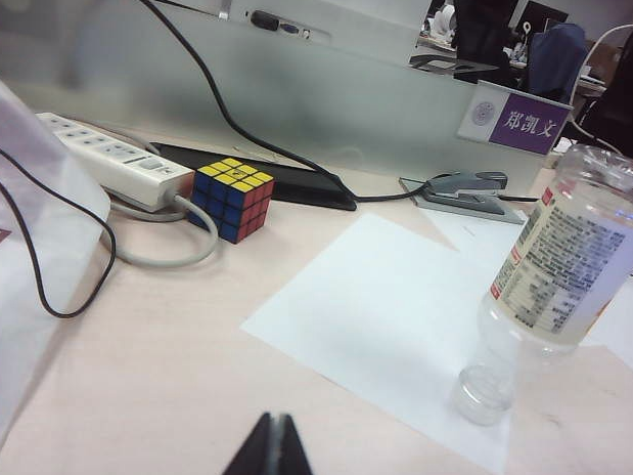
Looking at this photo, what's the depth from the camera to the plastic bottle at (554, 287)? 27.2 cm
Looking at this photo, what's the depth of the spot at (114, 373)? 29.4 cm
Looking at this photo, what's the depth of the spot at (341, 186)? 61.5 cm
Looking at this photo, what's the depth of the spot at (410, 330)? 41.2 cm
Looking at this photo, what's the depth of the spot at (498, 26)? 218.1 cm
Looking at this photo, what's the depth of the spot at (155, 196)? 43.4 cm
